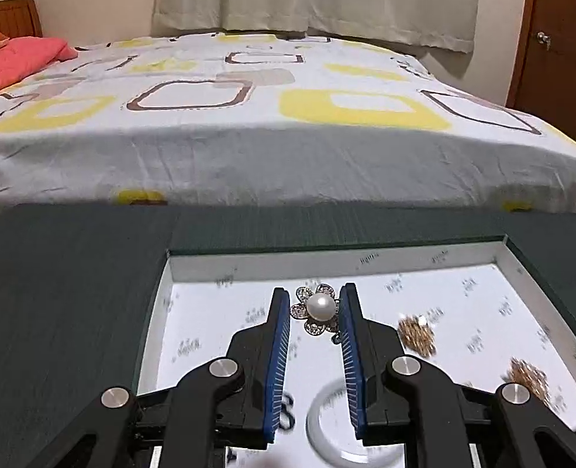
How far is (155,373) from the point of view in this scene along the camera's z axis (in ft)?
0.742

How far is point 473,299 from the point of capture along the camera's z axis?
0.294 m

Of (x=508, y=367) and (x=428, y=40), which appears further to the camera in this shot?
(x=428, y=40)

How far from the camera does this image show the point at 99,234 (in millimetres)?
386

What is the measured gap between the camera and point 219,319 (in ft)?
0.905

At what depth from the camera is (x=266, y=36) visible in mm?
1537

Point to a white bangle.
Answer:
[317, 428]

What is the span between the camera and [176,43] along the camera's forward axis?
4.283ft

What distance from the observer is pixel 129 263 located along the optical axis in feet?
1.125

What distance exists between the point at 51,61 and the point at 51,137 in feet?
3.430

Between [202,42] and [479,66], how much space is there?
4.971 feet

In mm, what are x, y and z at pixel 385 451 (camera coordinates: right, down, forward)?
(57, 136, 186)

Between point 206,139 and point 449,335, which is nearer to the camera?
point 449,335

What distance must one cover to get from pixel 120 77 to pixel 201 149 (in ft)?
1.747

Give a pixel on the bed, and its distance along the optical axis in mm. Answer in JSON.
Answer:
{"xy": [217, 122], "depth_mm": 460}

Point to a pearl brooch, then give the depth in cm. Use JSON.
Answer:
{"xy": [318, 308], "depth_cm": 12.1}

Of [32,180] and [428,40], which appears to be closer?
[32,180]

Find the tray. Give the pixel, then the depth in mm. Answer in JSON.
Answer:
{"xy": [476, 295], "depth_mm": 297}

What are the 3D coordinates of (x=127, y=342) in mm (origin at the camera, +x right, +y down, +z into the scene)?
(-129, 88, 257)

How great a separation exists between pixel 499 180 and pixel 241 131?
384mm

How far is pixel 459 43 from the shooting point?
1562 mm
